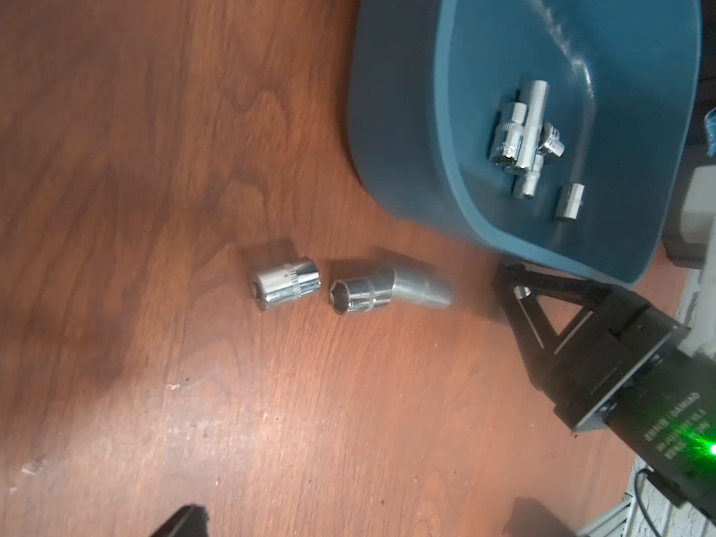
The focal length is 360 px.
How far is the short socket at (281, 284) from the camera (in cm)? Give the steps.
Physical size: about 2.7 cm
Opposite edges: (254, 294), (318, 272)
Size in pixels = sqrt((318 - 254)^2 + (294 - 272)^2) = 68 px
Depth = focal length * physical size / size in pixels = 360 * 2.7 / 68 = 14.3 cm
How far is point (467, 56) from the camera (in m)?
0.194
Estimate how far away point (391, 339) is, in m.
0.205
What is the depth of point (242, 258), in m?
0.144
